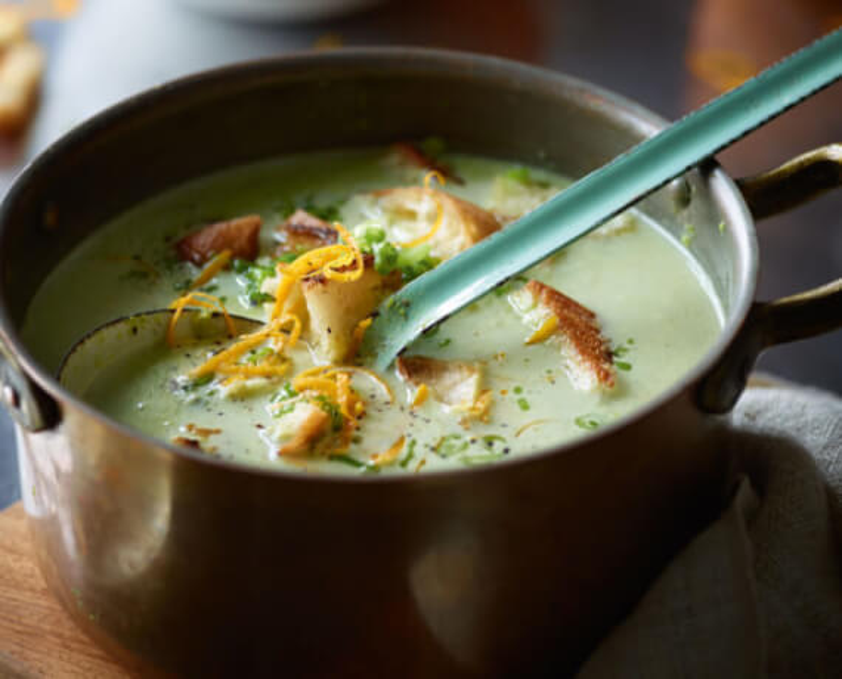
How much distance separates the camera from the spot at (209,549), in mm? 357
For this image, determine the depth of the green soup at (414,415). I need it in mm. 407
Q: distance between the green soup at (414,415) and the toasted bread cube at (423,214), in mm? 88
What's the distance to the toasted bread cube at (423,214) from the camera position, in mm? 479
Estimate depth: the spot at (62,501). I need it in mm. 378
